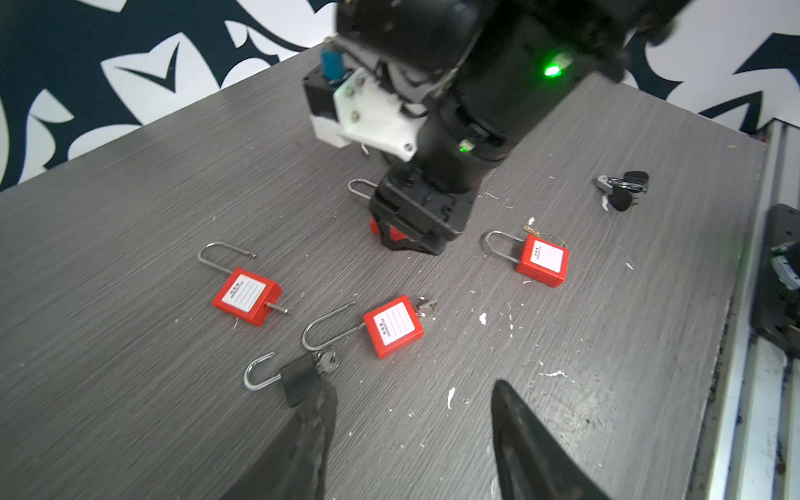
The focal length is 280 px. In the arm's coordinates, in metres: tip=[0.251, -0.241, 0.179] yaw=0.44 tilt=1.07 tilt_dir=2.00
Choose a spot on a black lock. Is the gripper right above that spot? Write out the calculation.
Black lock: at (298, 376)
Spot straight below the gripper: (404, 426)
Gap right in the picture ≈ -0.092 m
Gap up in the picture ≈ 0.033 m
Picture right, in the arm's axes = (cos(yaw), sin(yaw)) = (cos(0.44), sin(0.44)) = (0.905, 0.426)
Picture up, in the arm's axes = (-sin(yaw), cos(yaw)) = (-0.426, 0.905)
Move = gap right · picture right + gap up · picture up = -0.092 · (0.905, 0.426) + 0.033 · (-0.426, 0.905) = (-0.097, -0.009) m
New position = tip + move = (0.251, -0.241) + (-0.097, -0.009) = (0.154, -0.250) m
Length of the move = √((-0.097)² + (-0.009)²) = 0.097 m
Lined up (within 0.02 m)? 0.097 ≥ 0.02, so no
